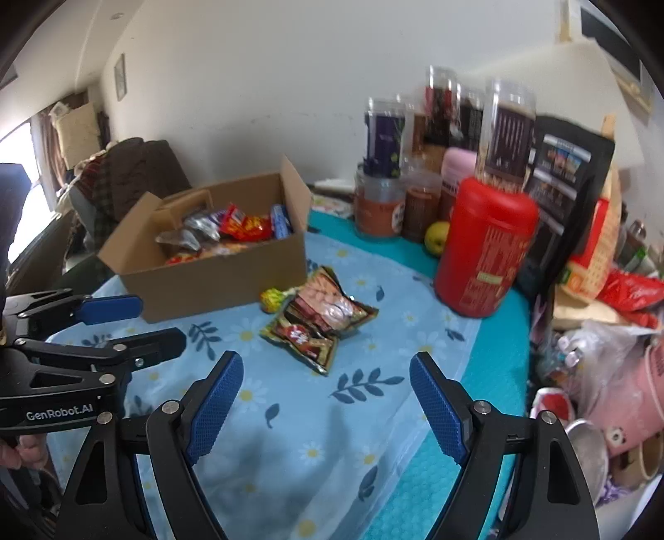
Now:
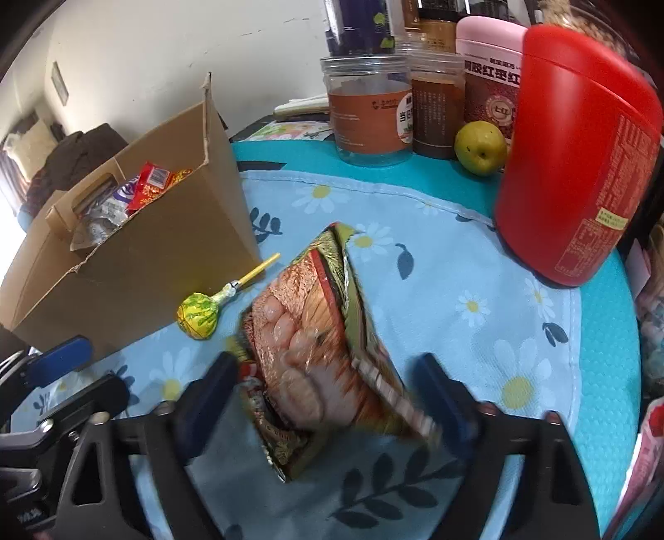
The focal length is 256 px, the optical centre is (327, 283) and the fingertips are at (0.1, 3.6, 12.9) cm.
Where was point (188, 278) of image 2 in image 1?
[263, 281]
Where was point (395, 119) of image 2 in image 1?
[391, 218]
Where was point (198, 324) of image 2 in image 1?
[274, 303]
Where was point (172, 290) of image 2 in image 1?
[252, 285]
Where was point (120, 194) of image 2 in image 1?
[213, 218]
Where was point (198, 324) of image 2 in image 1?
[275, 303]
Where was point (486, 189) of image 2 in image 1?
[436, 264]
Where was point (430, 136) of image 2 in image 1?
[412, 228]
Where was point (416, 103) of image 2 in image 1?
[407, 207]
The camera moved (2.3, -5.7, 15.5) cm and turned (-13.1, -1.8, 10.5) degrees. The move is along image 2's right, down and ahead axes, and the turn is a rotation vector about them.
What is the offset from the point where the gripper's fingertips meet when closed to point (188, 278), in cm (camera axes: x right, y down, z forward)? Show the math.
Same point in image 1: (263, 281)
Lens distortion: too large to triangulate
Depth ~ 13.2 cm
Right of the camera ~ -8.0 cm
Down from the camera ~ -0.3 cm
Offset = (right, down, depth) - fingertips = (-8.0, -0.3, 13.2) - (0.1, 3.6, 12.9) = (-8.1, -3.9, 0.3) cm
Between the fingers? no
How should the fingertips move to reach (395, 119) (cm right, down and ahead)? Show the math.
Same point in image 1: (391, 218)
Lens distortion: too large to triangulate
Depth ~ 18.5 cm
Right of the camera ~ 6.0 cm
Down from the camera ~ -14.3 cm
Offset = (right, down, depth) - fingertips = (6.0, -14.3, 18.5) - (0.1, 3.6, 12.9) = (5.9, -17.9, 5.6) cm
Between the fingers? no
